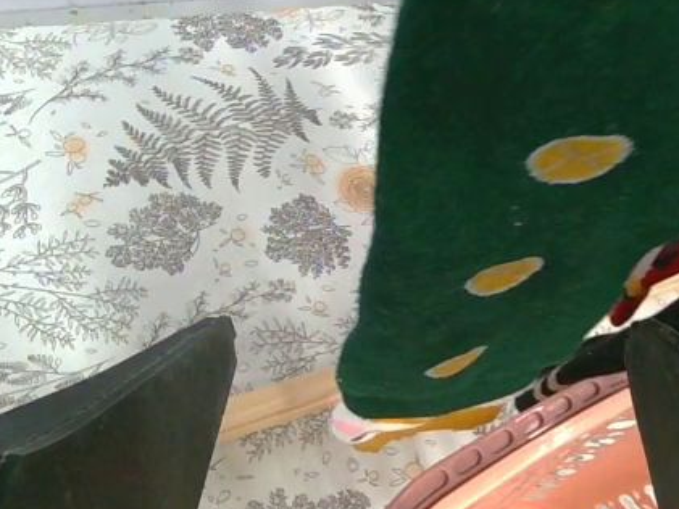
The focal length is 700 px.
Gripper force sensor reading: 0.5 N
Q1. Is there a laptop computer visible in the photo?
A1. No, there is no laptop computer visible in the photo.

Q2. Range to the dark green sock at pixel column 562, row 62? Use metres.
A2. 0.094 meters from the camera.

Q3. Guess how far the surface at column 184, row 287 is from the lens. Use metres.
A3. About 0.444 meters from the camera.

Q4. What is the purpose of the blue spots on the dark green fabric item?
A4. The spots on the dark green fabric item are yellow, not blue.

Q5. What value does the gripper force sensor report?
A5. The gripper force sensor reports 0.5 N.

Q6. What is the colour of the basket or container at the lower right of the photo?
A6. Pinkish orange.

